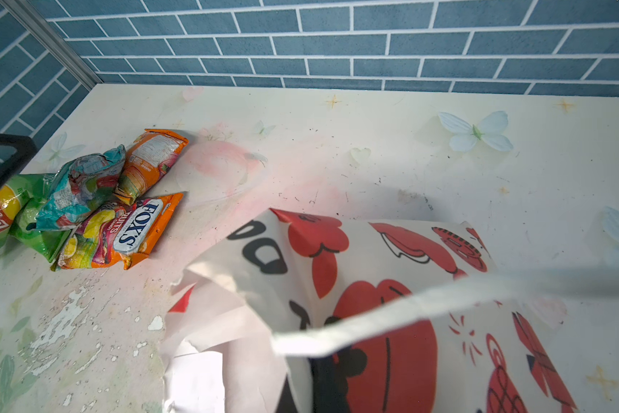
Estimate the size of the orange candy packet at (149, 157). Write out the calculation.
Real span ≈ 14.6 cm
Edges: (117, 197), (171, 131)
Apparent span = √((171 − 117)² + (197 − 131)²) = 85 px
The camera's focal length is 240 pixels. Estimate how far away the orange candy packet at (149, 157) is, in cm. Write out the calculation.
Depth = focal length × real span ÷ apparent span = 240 × 14.6 ÷ 85 = 41.2 cm
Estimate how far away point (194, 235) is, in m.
0.375
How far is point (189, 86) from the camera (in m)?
0.566
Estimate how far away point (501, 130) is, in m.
0.386
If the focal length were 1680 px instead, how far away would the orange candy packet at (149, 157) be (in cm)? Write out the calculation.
Depth = focal length × real span ÷ apparent span = 1680 × 14.6 ÷ 85 = 288.6 cm
